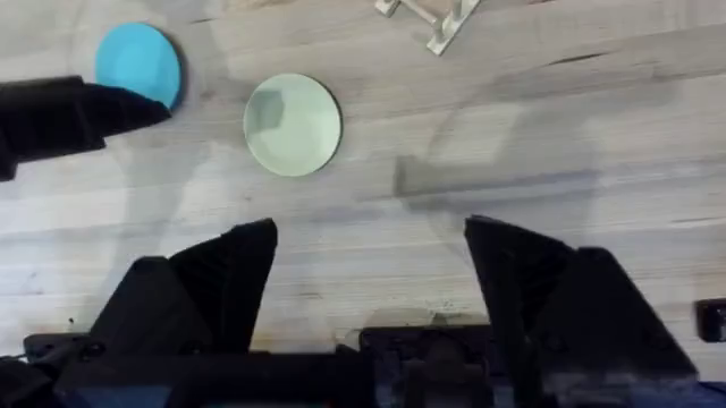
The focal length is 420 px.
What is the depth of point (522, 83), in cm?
41.9
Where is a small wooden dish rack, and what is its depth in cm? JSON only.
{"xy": [437, 22], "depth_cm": 42.0}
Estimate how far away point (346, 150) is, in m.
0.466
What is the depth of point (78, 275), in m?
0.569
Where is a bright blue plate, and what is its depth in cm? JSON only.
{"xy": [137, 61], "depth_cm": 49.4}
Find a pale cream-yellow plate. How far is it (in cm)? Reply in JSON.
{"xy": [293, 122], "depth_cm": 47.2}
